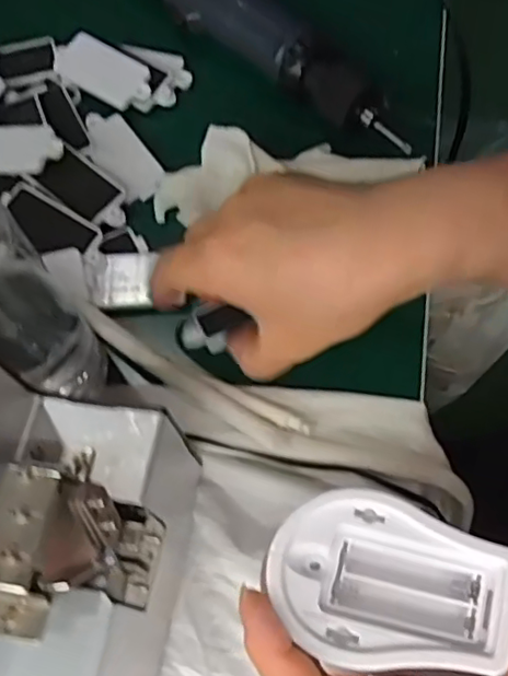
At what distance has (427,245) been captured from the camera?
0.903 feet

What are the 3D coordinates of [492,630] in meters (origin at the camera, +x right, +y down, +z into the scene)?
(0.084, 0.103, 0.210)

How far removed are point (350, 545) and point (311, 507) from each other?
0.022m

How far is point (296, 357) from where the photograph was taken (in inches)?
12.26

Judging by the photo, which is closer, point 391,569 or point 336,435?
point 391,569

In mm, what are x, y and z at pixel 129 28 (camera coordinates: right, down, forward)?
(-80, -202, 480)

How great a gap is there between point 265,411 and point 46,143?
0.691 feet

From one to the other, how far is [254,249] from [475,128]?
685mm

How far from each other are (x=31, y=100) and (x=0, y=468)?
287mm

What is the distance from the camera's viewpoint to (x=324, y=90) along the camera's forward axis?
0.412m

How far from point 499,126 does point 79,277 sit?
675 mm

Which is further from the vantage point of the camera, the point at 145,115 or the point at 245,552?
the point at 145,115

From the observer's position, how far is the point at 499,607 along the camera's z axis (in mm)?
213

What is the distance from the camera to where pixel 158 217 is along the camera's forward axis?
1.350ft

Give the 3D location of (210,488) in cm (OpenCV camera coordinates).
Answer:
(-2.2, 7.8, 33.1)

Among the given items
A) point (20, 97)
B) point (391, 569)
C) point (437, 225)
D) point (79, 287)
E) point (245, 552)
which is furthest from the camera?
point (20, 97)

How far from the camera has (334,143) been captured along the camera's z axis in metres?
0.411

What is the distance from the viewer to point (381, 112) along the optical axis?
1.332 ft

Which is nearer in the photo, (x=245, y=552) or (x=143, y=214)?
(x=245, y=552)

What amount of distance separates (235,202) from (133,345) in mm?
102

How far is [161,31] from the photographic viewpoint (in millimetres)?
466

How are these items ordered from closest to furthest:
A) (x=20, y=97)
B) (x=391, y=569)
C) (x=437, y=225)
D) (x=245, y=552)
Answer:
(x=391, y=569)
(x=437, y=225)
(x=245, y=552)
(x=20, y=97)

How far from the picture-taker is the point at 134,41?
47.8 cm
